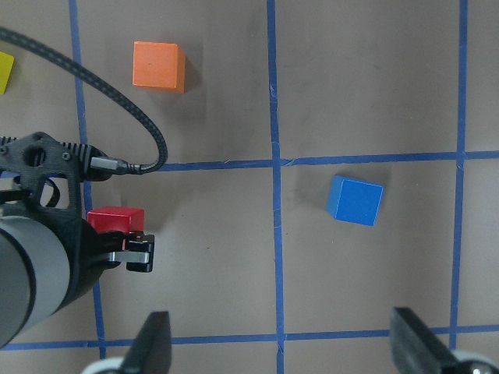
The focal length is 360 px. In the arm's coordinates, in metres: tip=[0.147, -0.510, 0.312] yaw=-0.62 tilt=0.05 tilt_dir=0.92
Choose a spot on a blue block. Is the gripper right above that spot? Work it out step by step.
Blue block: pixel (354, 202)
Where the gripper would land: (260, 217)
Gap right in the image ≈ 0.108 m
Gap up in the image ≈ 0.022 m
Image right, in the arm's axes = (cos(yaw), sin(yaw)) = (cos(-0.62), sin(-0.62)) = (0.814, -0.581)
Image up, in the arm's axes = (-sin(yaw), cos(yaw)) = (0.581, 0.814)
Move = gap right * image right + gap up * image up = 0.108 * (0.814, -0.581) + 0.022 * (0.581, 0.814) = (0.101, -0.045) m
Goal = tip + move = (0.147, -0.510) + (0.101, -0.045) = (0.248, -0.555) m
Distance to move = sqrt(0.101^2 + (-0.045)^2) = 0.111 m
Lined up (within 0.02 m)? 0.111 >= 0.02, so no
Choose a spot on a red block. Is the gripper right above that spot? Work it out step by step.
Red block: pixel (107, 218)
Where the gripper would land: (260, 217)
Gap right in the image ≈ -0.166 m
Gap up in the image ≈ 0.014 m
Image right, in the arm's axes = (cos(yaw), sin(yaw)) = (cos(-0.62), sin(-0.62)) = (0.814, -0.581)
Image up, in the arm's axes = (-sin(yaw), cos(yaw)) = (0.581, 0.814)
Move = gap right * image right + gap up * image up = -0.166 * (0.814, -0.581) + 0.014 * (0.581, 0.814) = (-0.127, 0.108) m
Goal = tip + move = (0.147, -0.510) + (-0.127, 0.108) = (0.020, -0.402) m
Distance to move = sqrt((-0.127)^2 + 0.108^2) = 0.167 m
Lined up (within 0.02 m)? 0.167 >= 0.02, so no
